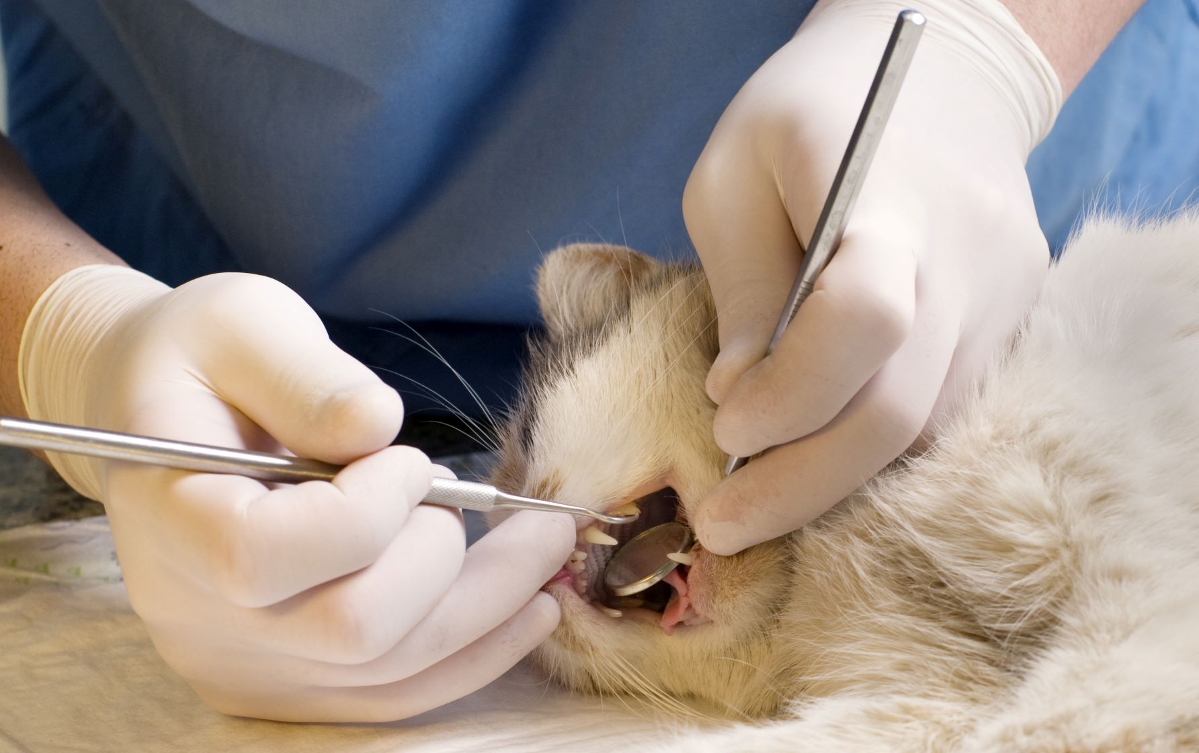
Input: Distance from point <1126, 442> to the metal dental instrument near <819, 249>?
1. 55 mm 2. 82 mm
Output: 2. 82 mm
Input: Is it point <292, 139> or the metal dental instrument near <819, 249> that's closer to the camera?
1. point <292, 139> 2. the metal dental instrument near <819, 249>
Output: 2. the metal dental instrument near <819, 249>
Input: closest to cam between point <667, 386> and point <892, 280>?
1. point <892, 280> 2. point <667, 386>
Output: 1. point <892, 280>
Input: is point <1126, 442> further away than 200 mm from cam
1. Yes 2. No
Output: 1. Yes
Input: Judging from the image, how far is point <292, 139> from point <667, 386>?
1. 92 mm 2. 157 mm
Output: 2. 157 mm
